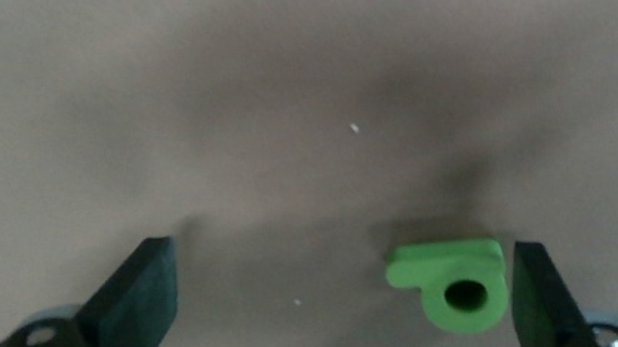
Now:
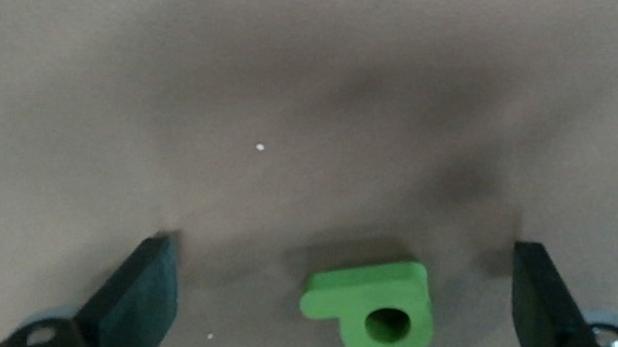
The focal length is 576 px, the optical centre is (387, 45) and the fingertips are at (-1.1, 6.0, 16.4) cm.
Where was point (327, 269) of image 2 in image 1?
[409, 242]
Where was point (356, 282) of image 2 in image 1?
[436, 255]
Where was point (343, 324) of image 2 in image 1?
[424, 294]
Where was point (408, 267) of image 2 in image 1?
[484, 243]
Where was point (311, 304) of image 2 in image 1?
[396, 274]
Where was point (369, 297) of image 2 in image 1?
[448, 269]
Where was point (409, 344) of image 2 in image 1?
[486, 314]
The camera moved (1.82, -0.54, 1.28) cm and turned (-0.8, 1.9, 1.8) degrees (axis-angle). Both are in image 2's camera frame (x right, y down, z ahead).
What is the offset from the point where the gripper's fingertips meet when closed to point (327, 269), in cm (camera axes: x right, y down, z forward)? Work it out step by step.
Same point in image 1: (409, 242)
Lens distortion: small
With the camera's turn undone = (409, 242) rotated by (0.8, -1.9, -1.8) degrees = (396, 232)
Parallax in x = 396 − 327 = 69 px
Pixels from centre = 396 − 387 = 9 px
Depth = (focal length × move right − pixels from centre × move ahead) ÷ parallax = (576 × 1.82 − 9 × 1.28) ÷ 69 = (1048.32 − 11.52) ÷ 69 = 1036.8 ÷ 69 = 15.0 cm
Right of the camera = (x − centre x) × depth ÷ focal length = (327 − 387) × 15.0 ÷ 576 = -1.6 cm
Down from the camera = (y − centre y) × depth ÷ focal length = (269 − 45) × 15.0 ÷ 576 = 5.8 cm
Offset = (right, down, depth) − fingertips = (-1.6, 5.8, 15.0) − (-1.1, 6.0, 16.4) = (-0.5, -0.2, -1.4) cm
Between the fingers? yes
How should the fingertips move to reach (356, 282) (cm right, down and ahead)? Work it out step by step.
Same point in image 1: (436, 255)
Lens distortion: small
With the camera's turn undone = (436, 255) rotated by (0.8, -1.9, -1.8) degrees = (423, 244)
Parallax in x = 423 − 356 = 67 px
Pixels from centre = 423 − 387 = 36 px
Depth = (focal length × move right − pixels from centre × move ahead) ÷ parallax = (576 × 1.82 − 36 × 1.28) ÷ 67 = (1048.32 − 46.08) ÷ 67 = 1002.24 ÷ 67 = 15.0 cm
Right of the camera = (x − centre x) × depth ÷ focal length = (356 − 387) × 15.0 ÷ 576 = -0.8 cm
Down from the camera = (y − centre y) × depth ÷ focal length = (282 − 45) × 15.0 ÷ 576 = 6.2 cm
Offset = (right, down, depth) − fingertips = (-0.8, 6.2, 15.0) − (-1.1, 6.0, 16.4) = (0.3, 0.2, -1.4) cm
Between the fingers? yes
